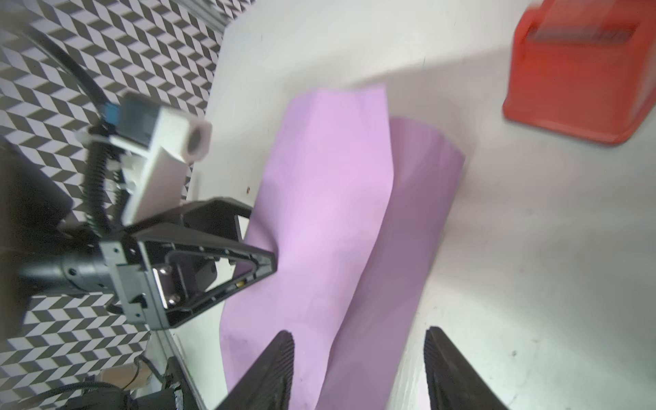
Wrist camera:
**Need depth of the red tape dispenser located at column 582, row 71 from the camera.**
That's 99 millimeters.

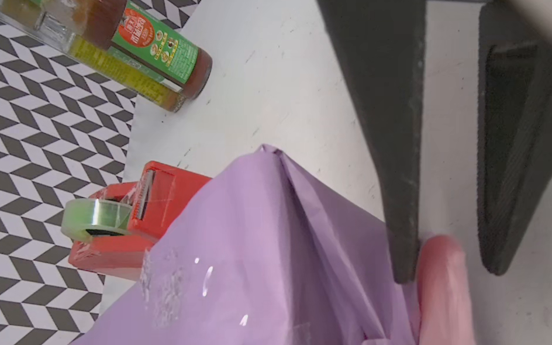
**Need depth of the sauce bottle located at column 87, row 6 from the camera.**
That's 455 millimeters.

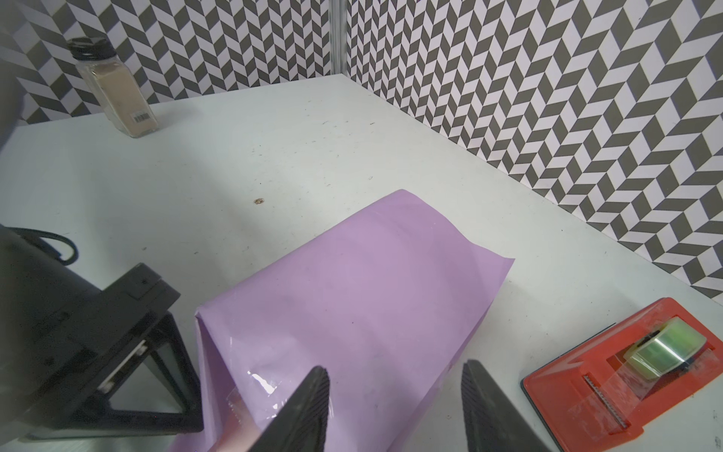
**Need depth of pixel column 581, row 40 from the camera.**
That's 347 millimeters.

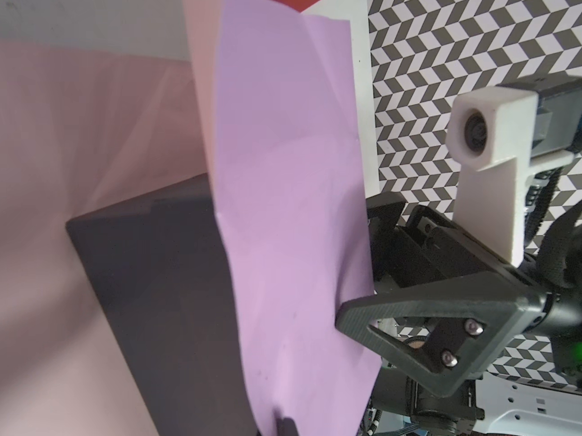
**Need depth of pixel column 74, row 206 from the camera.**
That's 106 millimeters.

